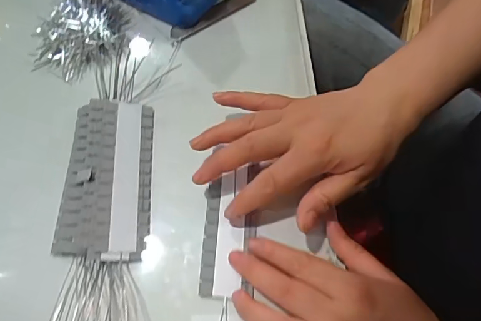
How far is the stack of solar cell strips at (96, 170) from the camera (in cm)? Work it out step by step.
Opposite edges: (120, 102), (98, 258)
Real size ≈ 12.8 cm
Size in the image = √((120 − 98)² + (258 − 102)²) = 158 px
Focal length ≈ 400 px
Depth = focal length × real size ÷ size in the image = 400 × 12.8 ÷ 158 = 32.4 cm
